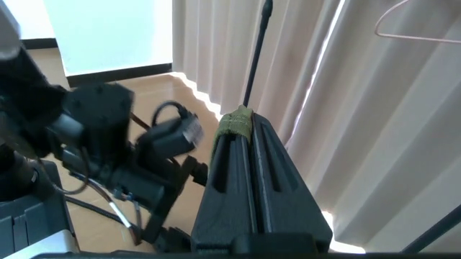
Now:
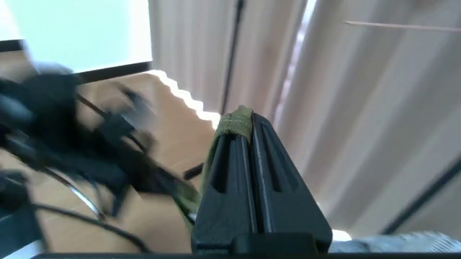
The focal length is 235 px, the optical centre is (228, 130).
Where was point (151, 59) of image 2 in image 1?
[171, 61]
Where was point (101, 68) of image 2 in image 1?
[125, 68]
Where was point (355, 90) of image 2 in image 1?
[380, 101]
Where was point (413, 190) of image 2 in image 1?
[438, 209]
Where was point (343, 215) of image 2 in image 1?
[360, 230]
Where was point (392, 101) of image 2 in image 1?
[420, 115]
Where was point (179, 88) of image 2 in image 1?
[198, 90]
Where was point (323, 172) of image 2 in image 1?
[342, 183]
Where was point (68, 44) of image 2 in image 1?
[96, 44]
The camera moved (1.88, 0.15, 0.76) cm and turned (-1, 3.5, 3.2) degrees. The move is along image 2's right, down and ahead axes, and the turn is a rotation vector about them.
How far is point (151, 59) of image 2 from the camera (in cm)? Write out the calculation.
Same point in image 1: (171, 61)
Lens distortion: small
Corrected for the turn = (171, 61) rotated by (1, -3.5, -3.2) degrees = (151, 59)
Parallax in x = 151 - 151 = 0 px, too small to triangulate
Depth by eye ~ 173.1 cm
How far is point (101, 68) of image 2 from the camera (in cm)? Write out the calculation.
Same point in image 1: (125, 68)
Lens distortion: small
Corrected for the turn = (125, 68) rotated by (1, -3.5, -3.2) degrees = (103, 68)
Parallax in x = 103 - 101 = 2 px, too small to triangulate
Depth by eye ~ 180.7 cm
